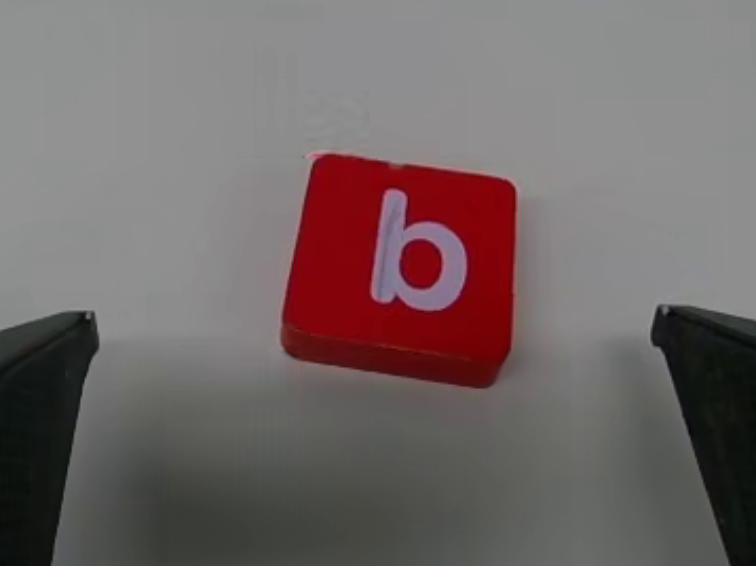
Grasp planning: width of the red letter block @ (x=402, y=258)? 31 mm
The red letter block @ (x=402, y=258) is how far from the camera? 120 mm
